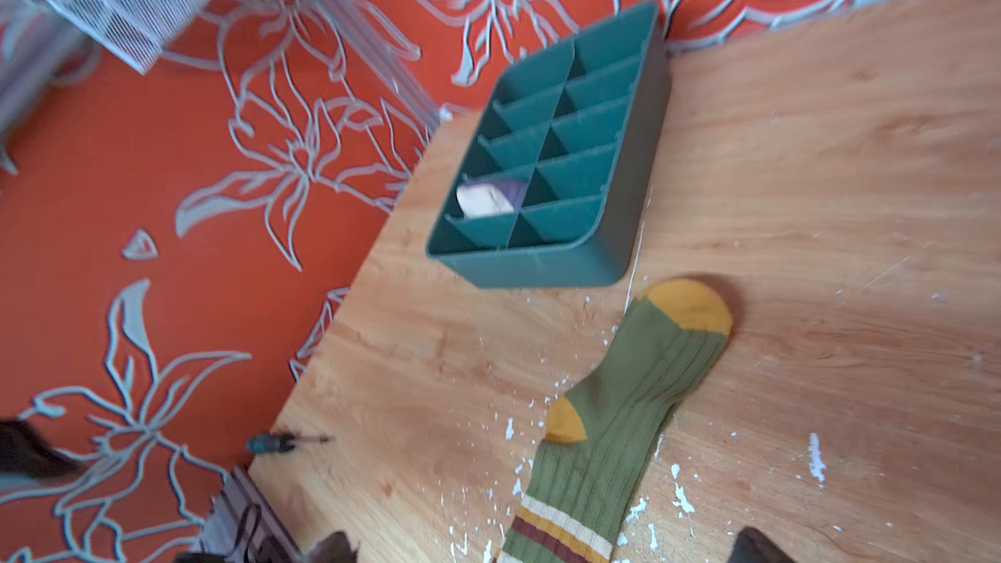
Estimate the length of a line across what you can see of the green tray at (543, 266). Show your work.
Real size ≈ 31.0 cm
Edge pixels: (518, 288), (589, 27)
Apparent size = √((589 − 518)² + (288 − 27)²) = 270 px
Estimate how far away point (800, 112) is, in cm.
36.8
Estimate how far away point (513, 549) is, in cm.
33.1
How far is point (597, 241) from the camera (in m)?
0.343
